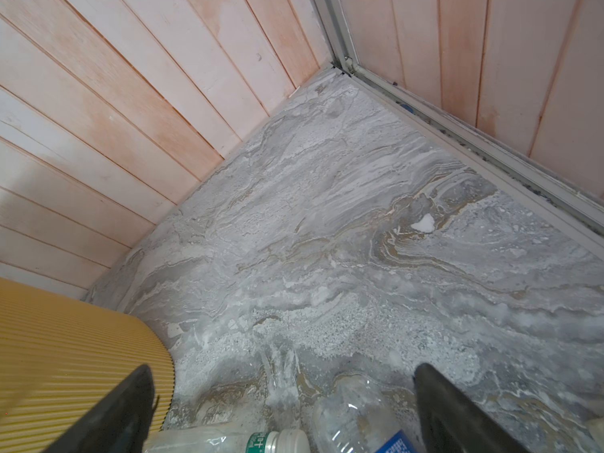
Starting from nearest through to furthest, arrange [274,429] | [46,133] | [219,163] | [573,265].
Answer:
1. [573,265]
2. [274,429]
3. [46,133]
4. [219,163]

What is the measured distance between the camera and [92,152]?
42.5 centimetres

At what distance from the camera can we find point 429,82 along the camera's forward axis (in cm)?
37.0

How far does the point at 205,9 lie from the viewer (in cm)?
37.0

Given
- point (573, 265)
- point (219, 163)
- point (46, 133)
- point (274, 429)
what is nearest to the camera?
point (573, 265)

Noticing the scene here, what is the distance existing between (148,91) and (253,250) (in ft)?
0.93

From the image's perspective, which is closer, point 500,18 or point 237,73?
point 500,18

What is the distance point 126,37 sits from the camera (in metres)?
0.35

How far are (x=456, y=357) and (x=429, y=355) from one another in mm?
20

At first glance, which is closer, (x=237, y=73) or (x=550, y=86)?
(x=550, y=86)

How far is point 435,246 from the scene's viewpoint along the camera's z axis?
275mm

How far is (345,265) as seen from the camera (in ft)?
1.02

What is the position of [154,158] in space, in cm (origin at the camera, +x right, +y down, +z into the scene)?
(-27.0, -11.6, 47.6)

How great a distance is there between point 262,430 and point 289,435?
0.06 metres

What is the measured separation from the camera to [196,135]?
1.582 feet

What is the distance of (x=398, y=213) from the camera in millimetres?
306

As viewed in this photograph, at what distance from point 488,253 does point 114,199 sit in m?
0.58

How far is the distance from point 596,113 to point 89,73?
0.55 m

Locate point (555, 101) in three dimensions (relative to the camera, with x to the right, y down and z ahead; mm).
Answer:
(216, -99, 245)

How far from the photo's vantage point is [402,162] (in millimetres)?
328

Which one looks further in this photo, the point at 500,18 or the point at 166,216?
the point at 166,216

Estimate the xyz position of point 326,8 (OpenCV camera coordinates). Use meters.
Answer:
(0.036, -0.310, 0.414)

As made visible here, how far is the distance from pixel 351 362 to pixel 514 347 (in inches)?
5.17
